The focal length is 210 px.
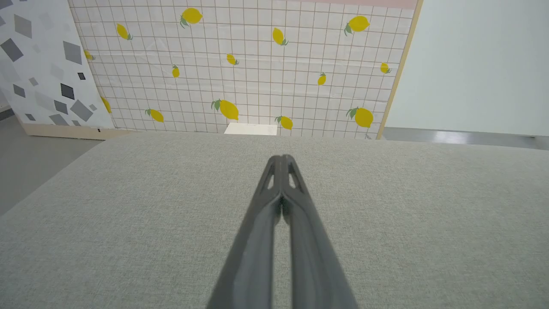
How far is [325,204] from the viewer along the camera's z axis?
270 mm

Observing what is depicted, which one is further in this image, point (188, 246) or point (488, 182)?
point (488, 182)

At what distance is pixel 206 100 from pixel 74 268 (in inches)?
31.82

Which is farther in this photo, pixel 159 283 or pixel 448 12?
pixel 448 12

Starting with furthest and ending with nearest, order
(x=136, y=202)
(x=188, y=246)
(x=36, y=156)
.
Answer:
(x=36, y=156) > (x=136, y=202) > (x=188, y=246)

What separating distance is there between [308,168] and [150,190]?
9.12 inches

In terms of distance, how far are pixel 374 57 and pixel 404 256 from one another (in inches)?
30.85

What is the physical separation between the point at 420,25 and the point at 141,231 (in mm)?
1185

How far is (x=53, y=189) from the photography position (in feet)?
0.961

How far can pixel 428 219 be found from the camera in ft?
0.813

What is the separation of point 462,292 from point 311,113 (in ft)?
2.646

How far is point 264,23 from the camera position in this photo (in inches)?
29.77

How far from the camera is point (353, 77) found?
84.0 cm

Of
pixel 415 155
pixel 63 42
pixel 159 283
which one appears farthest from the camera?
pixel 63 42

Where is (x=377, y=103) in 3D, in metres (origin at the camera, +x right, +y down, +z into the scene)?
(0.444, -0.185, 0.887)

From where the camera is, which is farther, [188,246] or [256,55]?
[256,55]

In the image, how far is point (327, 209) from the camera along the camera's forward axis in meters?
0.262

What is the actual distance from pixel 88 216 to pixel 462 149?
0.632 m

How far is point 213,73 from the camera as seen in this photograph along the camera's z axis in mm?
862

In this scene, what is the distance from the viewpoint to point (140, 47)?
0.819 meters

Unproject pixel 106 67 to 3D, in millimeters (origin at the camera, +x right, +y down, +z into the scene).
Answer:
(-704, -339, 867)

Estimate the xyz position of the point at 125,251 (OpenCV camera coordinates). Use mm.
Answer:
(-152, 107, 211)

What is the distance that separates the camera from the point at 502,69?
94.5cm
